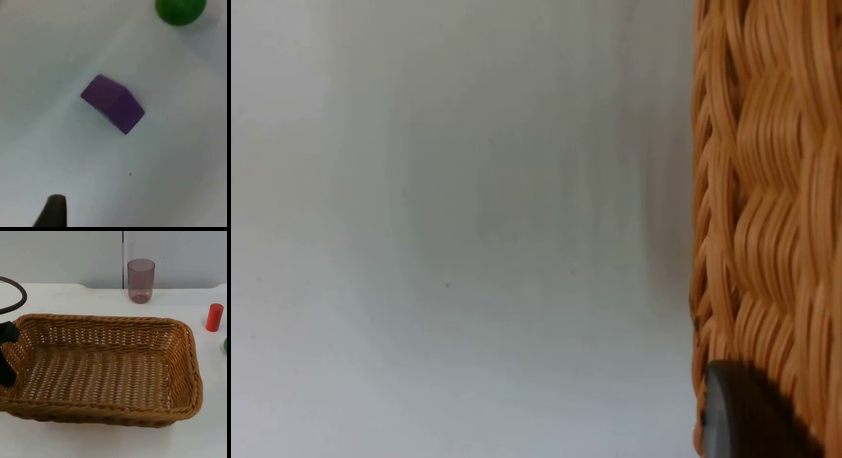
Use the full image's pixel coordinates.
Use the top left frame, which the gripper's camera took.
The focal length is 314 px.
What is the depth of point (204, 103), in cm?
30.0
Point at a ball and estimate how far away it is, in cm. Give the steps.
Pixel: (180, 8)
Edge pixels: (157, 12), (202, 12)
Span in the image = 202 - 157 = 45 px
Actual span ≈ 4.0 cm
Distance = focal length · actual span / span in the image = 314 · 4.0 / 45 = 27.9 cm
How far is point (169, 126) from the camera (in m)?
0.300
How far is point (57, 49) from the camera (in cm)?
30.4
